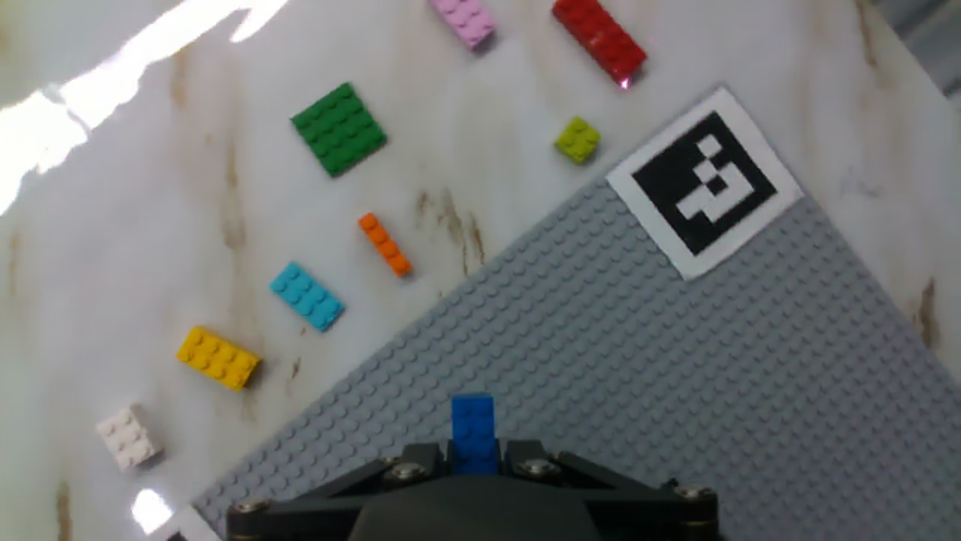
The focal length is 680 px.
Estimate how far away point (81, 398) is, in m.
0.30
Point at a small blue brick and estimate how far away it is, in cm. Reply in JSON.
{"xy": [311, 301], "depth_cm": 31.0}
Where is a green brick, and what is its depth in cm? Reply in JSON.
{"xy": [335, 125], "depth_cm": 31.0}
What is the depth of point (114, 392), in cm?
30.7
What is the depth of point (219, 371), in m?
0.30
